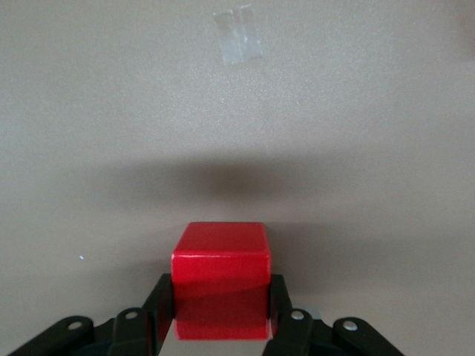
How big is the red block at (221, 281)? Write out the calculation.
Actual span: about 6.2 cm
Opposite edges: (221, 222), (221, 339)
Span in pixels = 339 - 222 = 117 px
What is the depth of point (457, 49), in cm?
16.0
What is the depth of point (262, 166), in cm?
17.1
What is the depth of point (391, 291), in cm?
18.6
